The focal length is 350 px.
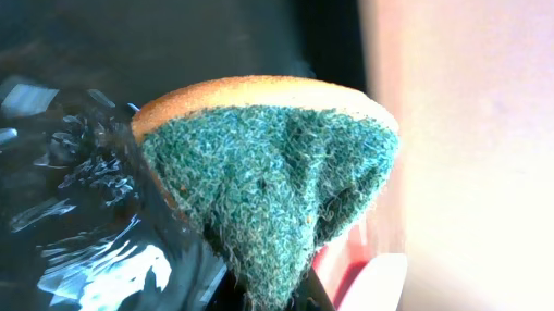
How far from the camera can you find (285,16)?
0.574 ft

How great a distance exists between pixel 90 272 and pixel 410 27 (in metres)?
0.412

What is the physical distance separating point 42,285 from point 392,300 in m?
0.446

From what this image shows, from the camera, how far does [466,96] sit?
0.446 metres

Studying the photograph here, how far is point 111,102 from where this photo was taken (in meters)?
0.105

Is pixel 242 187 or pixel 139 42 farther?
pixel 139 42

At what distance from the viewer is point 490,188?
20.95 inches

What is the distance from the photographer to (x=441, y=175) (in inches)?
22.20

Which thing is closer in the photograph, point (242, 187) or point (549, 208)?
point (242, 187)

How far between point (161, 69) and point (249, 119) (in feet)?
0.203

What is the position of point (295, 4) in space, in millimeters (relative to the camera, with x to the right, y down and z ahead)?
(9, -77, 177)

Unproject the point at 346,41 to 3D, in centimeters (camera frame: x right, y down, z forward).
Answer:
(3.6, -5.9, 18.1)

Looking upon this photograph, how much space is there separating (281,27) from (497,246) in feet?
2.036

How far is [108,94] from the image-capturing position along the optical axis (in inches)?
4.10

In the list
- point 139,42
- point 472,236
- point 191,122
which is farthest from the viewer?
point 472,236

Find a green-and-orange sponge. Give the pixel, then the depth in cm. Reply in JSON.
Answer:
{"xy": [267, 174], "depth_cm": 7.3}

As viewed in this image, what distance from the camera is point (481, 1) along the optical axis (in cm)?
36.3

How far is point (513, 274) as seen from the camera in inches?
25.52
